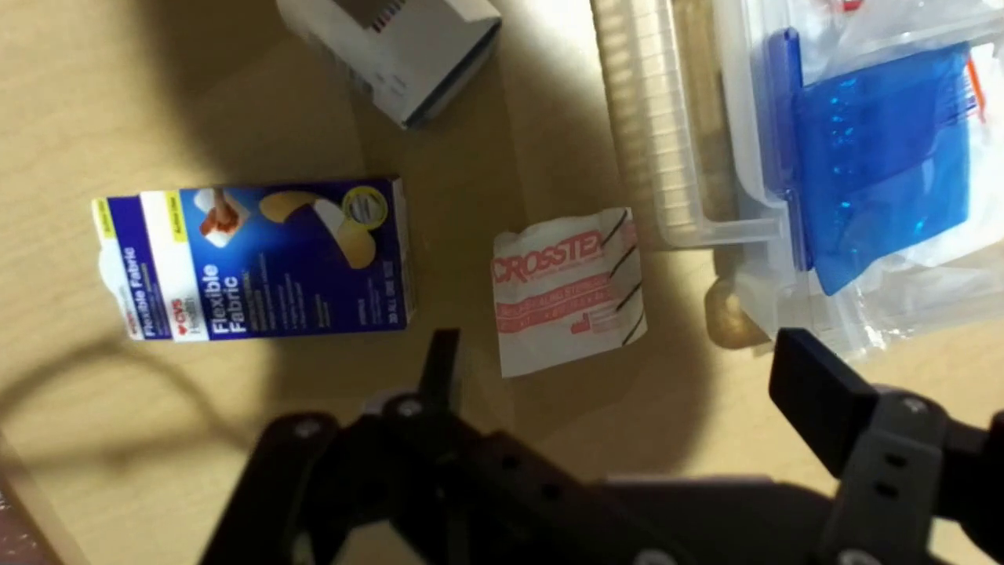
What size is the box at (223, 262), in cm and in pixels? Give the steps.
Actual span ≈ 13.7 cm
Edges: (100, 270), (407, 252)
Apparent span = sqrt((407 - 100)^2 + (270 - 252)^2) = 308 px
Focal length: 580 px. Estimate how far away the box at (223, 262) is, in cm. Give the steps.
Depth = focal length * actual span / apparent span = 580 * 13.7 / 308 = 25.8 cm
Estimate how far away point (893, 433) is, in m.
0.100
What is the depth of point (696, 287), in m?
0.305
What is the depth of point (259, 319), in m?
0.264
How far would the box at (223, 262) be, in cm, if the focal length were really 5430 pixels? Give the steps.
Depth = focal length * actual span / apparent span = 5430 * 13.7 / 308 = 241.5 cm
